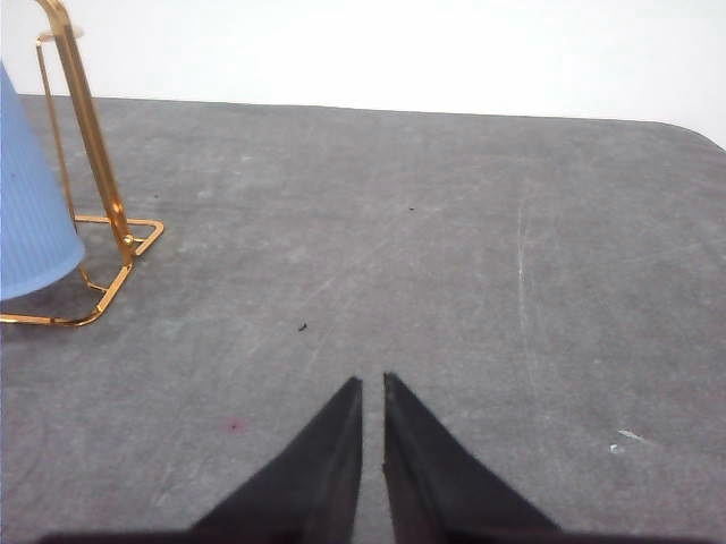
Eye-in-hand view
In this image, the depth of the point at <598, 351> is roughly 29.9cm.
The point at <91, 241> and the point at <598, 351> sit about 35.4cm from each other.
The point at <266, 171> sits 49.5cm from the camera.
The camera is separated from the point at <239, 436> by 24.2cm.
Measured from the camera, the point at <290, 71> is 64.9cm away.
